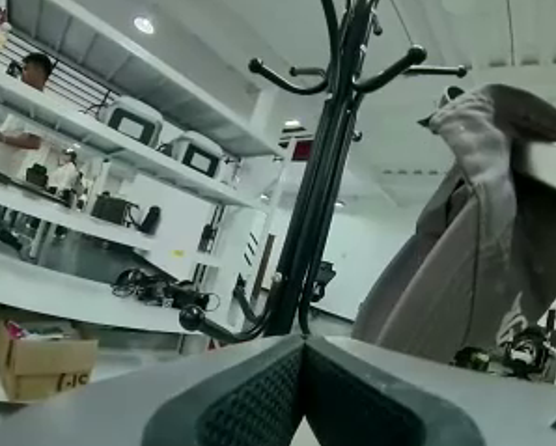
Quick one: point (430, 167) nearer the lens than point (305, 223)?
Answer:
No
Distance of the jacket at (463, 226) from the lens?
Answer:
Approximately 0.12 meters
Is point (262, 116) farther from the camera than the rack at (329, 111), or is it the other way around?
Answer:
Point (262, 116)
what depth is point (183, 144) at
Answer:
Approximately 1.49 meters
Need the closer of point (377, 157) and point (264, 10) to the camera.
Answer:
Point (264, 10)
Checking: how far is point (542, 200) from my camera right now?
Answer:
Approximately 0.13 meters
